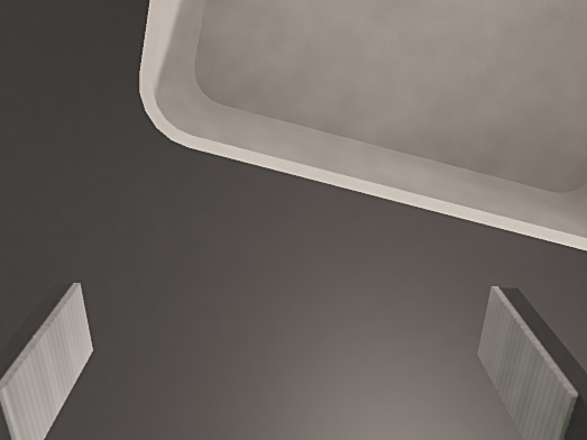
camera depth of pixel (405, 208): 30.5cm
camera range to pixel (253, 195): 30.4cm
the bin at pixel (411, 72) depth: 27.1cm
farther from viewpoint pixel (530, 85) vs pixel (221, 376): pixel (221, 376)
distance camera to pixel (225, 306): 33.6cm
